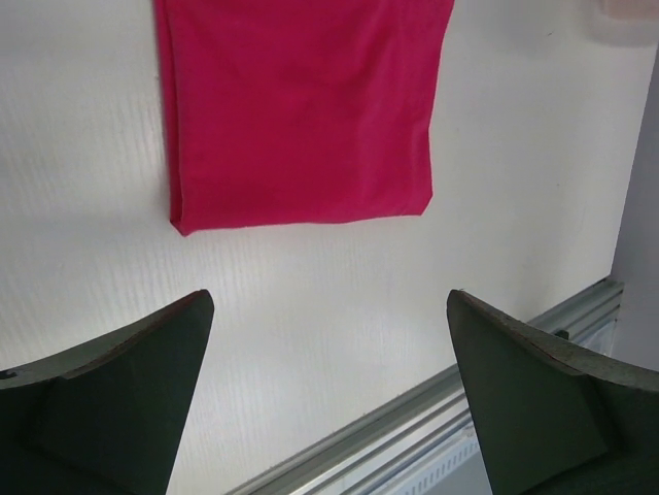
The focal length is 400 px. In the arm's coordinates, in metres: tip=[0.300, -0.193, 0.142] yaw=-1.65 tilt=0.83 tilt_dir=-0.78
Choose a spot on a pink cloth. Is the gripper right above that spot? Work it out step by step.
Pink cloth: pixel (299, 100)
Going straight down, the gripper lands at: (200, 234)
Error right in the image: about 0.063 m
Error up in the image: about 0.080 m
Image right, in the arm's axes = (cos(yaw), sin(yaw)) = (cos(-1.65), sin(-1.65)) = (-0.079, -0.997)
Image up, in the arm's axes = (-sin(yaw), cos(yaw)) = (0.997, -0.079)
Move = error right * image right + error up * image up = 0.063 * (-0.079, -0.997) + 0.080 * (0.997, -0.079) = (0.075, -0.069) m
Goal = tip + move = (0.300, -0.193) + (0.075, -0.069) = (0.375, -0.262) m
Length of the move = sqrt(0.075^2 + (-0.069)^2) = 0.102 m
Lined up (within 0.02 m)? 0.102 >= 0.02, so no
